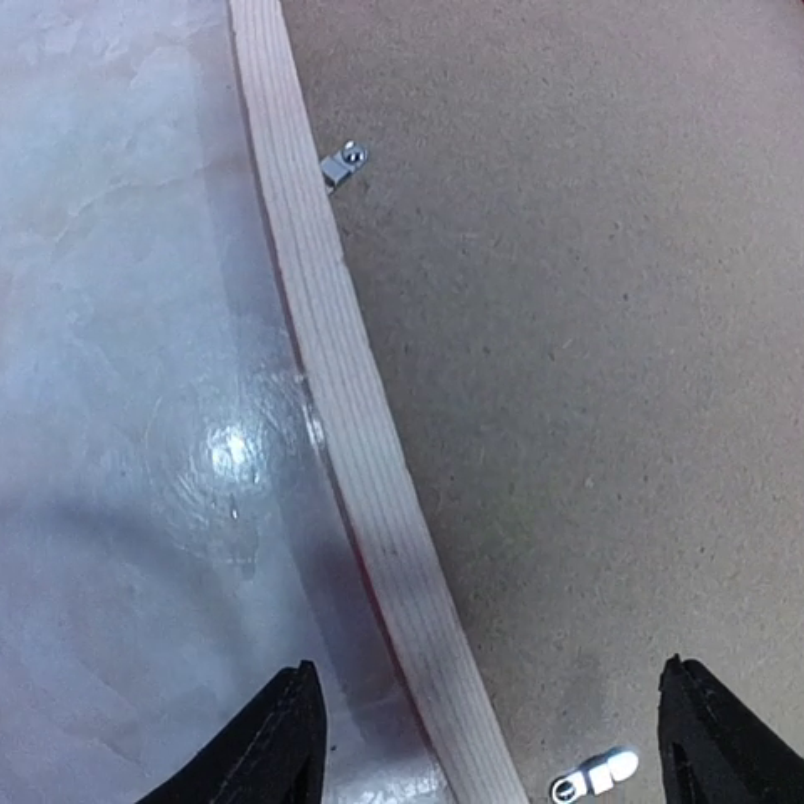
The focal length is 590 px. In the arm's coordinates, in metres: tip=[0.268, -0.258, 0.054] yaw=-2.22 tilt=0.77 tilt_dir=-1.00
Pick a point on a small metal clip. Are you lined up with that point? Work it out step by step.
Small metal clip: at (597, 776)
Going straight down, the gripper lands at: (449, 669)
Error right in the picture ≈ 0.041 m
Error up in the picture ≈ -0.036 m
Picture right, in the arm's axes = (cos(yaw), sin(yaw)) = (cos(-2.22), sin(-2.22)) = (-0.605, -0.797)
Picture up, in the arm's axes = (-sin(yaw), cos(yaw)) = (0.797, -0.605)
Move = error right * picture right + error up * picture up = 0.041 * (-0.605, -0.797) + (-0.036) * (0.797, -0.605) = (-0.053, -0.011) m
Goal = tip + move = (0.268, -0.258) + (-0.053, -0.011) = (0.215, -0.269) m
Distance to move = sqrt((-0.053)^2 + (-0.011)^2) = 0.054 m
Lined up (within 0.02 m)? 0.054 >= 0.02, so no
